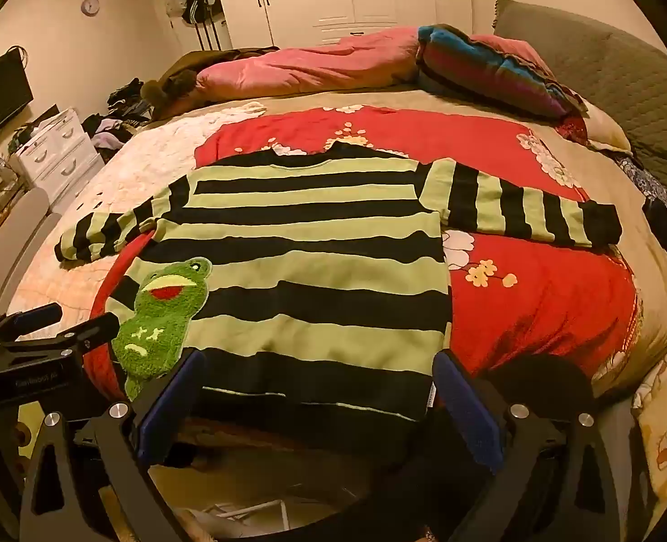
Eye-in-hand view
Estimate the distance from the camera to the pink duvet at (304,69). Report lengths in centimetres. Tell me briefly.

Estimated at 78.6 cm.

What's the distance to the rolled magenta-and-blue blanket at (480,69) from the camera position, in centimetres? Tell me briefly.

Maybe 58.3 cm.

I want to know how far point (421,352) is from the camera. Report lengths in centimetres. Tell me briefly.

I'd estimate 24.1 cm.

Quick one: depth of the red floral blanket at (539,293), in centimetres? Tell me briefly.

The red floral blanket at (539,293) sits about 25.7 cm away.

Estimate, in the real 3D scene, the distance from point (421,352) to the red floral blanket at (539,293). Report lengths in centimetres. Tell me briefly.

They're about 16.6 cm apart.

